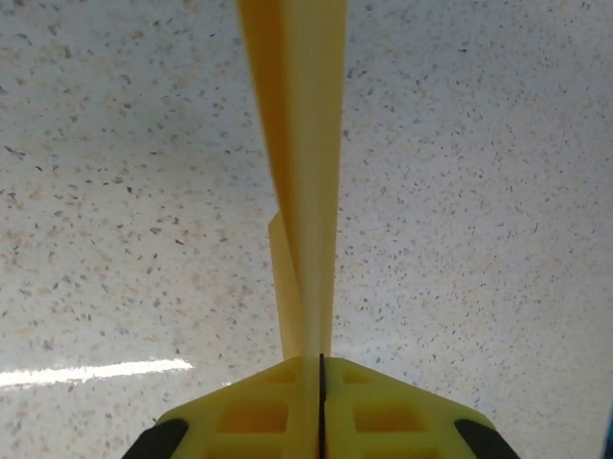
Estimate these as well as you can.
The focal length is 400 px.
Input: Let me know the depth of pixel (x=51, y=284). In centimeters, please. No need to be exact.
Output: 17 cm
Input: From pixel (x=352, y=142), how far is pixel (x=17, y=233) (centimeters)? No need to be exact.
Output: 16 cm
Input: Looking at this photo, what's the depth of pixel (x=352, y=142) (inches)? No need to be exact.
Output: 9 in
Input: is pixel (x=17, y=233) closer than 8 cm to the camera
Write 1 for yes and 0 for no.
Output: 0
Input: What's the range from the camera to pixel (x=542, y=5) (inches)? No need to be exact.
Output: 11 in
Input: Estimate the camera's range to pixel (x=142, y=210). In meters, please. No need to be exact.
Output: 0.18 m
